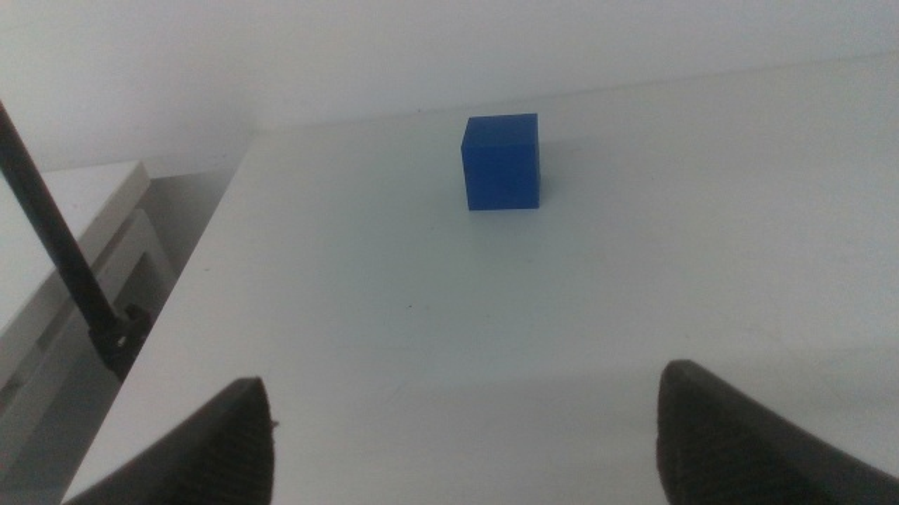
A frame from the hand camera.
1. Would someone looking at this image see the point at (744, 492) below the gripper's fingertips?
Yes.
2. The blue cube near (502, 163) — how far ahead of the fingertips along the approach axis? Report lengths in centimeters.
The blue cube near (502, 163) is 30.2 cm ahead.
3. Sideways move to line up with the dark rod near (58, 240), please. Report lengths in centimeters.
Roughly 25.5 cm to the left.
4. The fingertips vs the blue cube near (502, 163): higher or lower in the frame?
In the frame, the fingertips appear lower than the blue cube near (502, 163).
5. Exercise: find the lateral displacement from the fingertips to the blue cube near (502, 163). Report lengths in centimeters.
Looks like 3.1 cm to the right.
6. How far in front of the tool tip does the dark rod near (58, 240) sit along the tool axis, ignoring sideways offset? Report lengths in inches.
Approximately 11.3 in.
